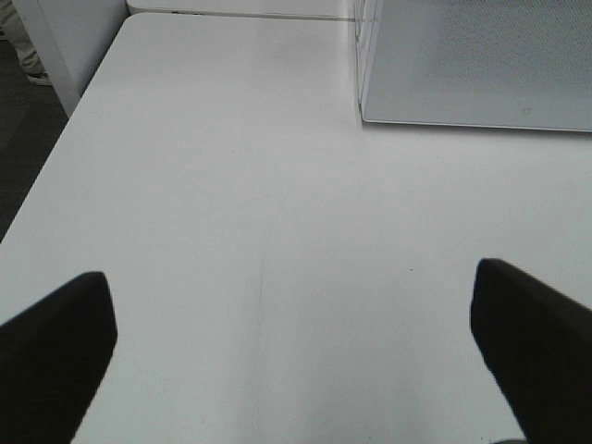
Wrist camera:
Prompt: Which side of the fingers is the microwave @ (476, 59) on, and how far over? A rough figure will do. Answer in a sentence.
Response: The lateral offset of the microwave @ (476, 59) from the gripper fingertips is 187 millimeters right.

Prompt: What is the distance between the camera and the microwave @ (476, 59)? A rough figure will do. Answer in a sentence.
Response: The scene depth at the microwave @ (476, 59) is 458 millimeters.

